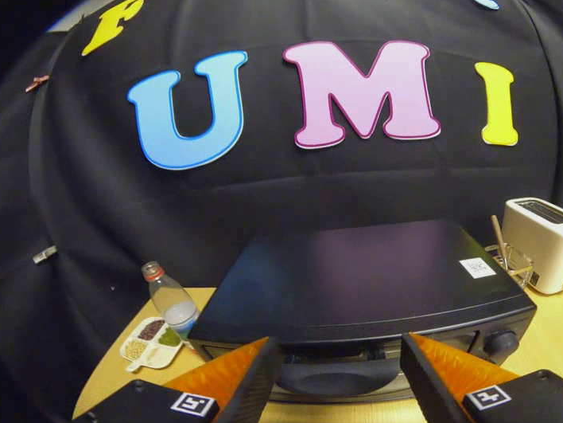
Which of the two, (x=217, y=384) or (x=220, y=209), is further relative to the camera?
(x=220, y=209)

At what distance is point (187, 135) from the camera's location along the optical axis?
587 mm

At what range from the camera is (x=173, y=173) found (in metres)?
0.631

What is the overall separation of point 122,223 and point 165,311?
0.489 metres

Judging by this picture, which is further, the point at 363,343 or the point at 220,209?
the point at 220,209

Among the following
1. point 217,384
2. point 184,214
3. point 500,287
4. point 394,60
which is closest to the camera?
point 217,384

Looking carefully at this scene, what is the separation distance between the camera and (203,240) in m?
0.688

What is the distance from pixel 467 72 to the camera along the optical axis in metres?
0.446

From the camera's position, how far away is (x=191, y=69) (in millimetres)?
525

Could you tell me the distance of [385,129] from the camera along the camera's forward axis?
535 mm

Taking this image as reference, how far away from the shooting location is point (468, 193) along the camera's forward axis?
56.0 cm

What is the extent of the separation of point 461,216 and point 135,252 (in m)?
0.995

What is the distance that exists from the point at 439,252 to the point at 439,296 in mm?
97

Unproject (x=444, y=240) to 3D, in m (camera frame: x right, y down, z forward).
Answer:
(0.215, 0.044, 0.290)

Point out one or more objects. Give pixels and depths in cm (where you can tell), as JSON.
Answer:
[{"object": "toaster oven", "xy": [364, 285], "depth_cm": 24.2}, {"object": "round black knob", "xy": [501, 342], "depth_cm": 13.3}, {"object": "sectioned snack tray", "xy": [151, 343], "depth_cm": 42.4}, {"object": "cream-coloured slot toaster", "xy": [549, 244], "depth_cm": 27.9}, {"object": "small pale sticker", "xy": [477, 268], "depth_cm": 21.3}, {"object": "wooden stick", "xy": [497, 232]}]

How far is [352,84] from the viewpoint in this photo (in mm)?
508

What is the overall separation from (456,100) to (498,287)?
57.2 cm

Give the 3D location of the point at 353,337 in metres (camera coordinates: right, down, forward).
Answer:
(0.052, 0.115, 0.175)
